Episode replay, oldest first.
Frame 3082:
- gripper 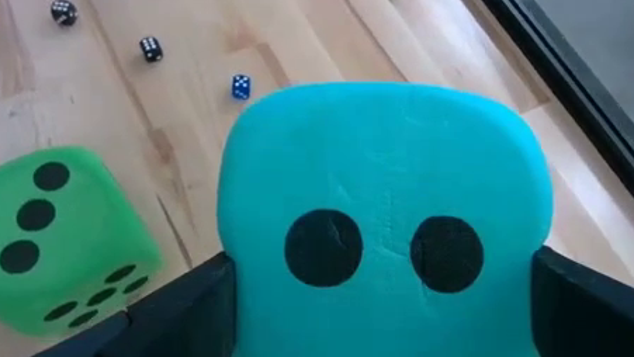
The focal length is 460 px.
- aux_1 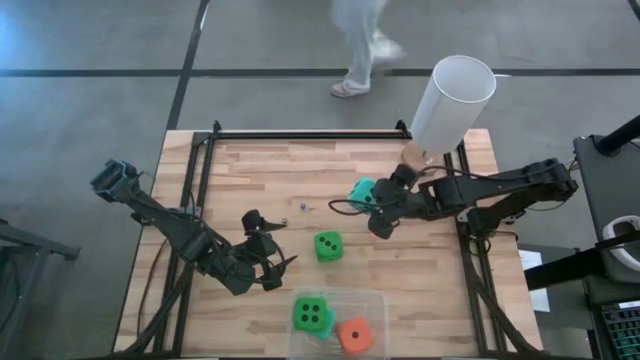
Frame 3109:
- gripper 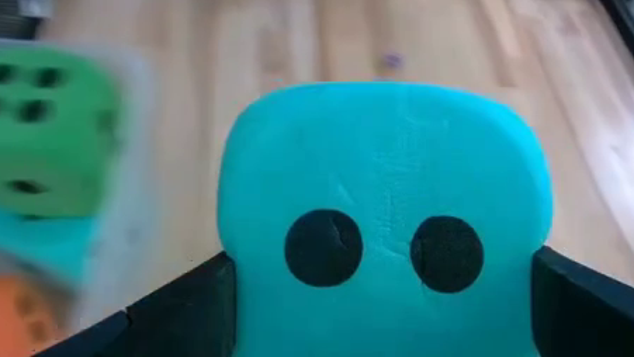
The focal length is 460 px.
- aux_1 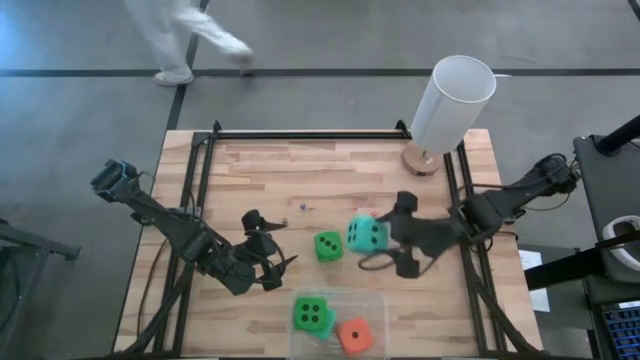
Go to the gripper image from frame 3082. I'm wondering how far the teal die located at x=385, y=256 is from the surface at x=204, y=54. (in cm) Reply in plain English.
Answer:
Roughly 33.2 cm.
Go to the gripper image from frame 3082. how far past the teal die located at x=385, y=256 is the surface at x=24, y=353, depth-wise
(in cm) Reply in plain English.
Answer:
Around 17.9 cm, I think.
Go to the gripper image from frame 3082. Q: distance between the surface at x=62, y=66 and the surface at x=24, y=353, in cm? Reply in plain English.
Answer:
My estimate is 21.0 cm.
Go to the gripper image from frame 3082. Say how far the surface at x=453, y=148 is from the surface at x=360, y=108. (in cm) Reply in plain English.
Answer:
roughly 2.3 cm
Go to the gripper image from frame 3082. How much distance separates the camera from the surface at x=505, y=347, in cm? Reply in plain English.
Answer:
9.6 cm or so.
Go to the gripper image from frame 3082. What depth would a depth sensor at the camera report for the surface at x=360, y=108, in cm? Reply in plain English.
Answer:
That's 10.3 cm.
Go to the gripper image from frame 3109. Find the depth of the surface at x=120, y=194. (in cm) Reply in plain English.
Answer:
Somewhere near 26.9 cm.
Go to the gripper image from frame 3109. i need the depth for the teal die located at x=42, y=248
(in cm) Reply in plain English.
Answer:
Somewhere near 31.1 cm.
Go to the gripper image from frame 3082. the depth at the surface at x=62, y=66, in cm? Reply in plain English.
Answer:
I'd say 36.6 cm.
